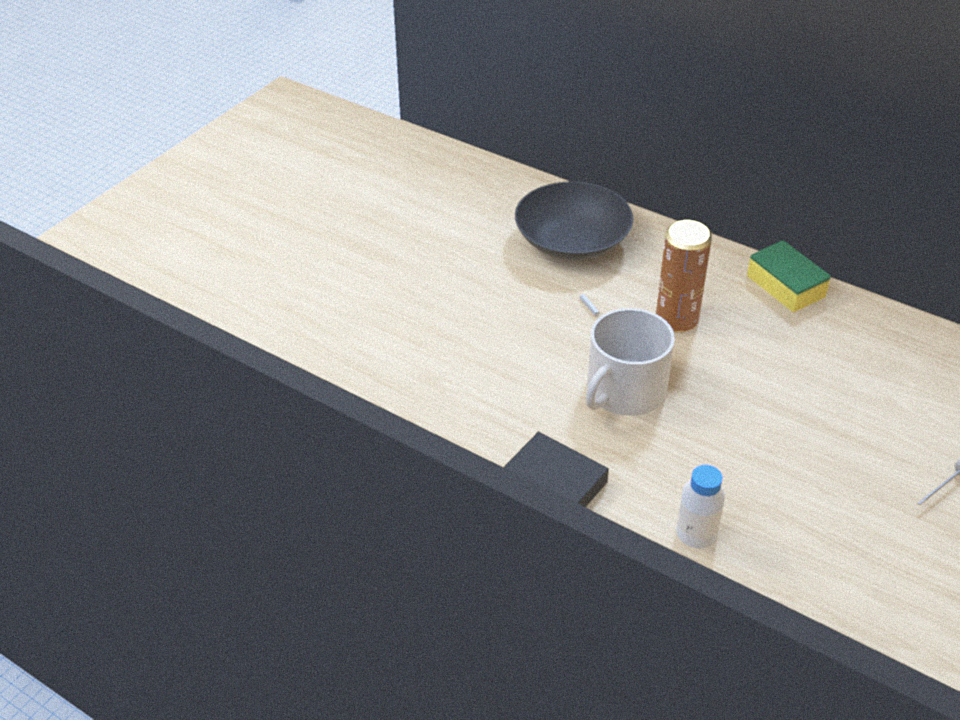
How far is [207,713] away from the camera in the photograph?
143.8cm

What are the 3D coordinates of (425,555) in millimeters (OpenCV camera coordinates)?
(-41, 149, 916)

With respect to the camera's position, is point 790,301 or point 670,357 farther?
point 790,301

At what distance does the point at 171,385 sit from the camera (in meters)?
0.99

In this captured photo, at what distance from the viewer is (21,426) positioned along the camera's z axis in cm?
123.1

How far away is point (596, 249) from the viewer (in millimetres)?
1505

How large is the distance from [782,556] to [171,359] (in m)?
0.64

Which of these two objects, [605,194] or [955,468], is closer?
[955,468]

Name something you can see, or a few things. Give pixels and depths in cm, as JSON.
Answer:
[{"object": "bowl", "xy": [573, 219], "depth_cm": 161.1}, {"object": "bottle", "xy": [701, 507], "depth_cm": 117.6}]

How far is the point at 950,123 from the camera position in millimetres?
1650

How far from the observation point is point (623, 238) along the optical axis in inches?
59.93

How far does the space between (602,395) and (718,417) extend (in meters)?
0.13

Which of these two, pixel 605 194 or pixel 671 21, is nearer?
pixel 605 194

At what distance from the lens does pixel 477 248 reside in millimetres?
1575

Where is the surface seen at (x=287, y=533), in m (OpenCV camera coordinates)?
(-0.164, 0.148, 1.028)

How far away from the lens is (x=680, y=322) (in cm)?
143.7

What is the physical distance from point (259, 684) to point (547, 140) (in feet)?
3.73

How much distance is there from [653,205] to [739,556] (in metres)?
0.94
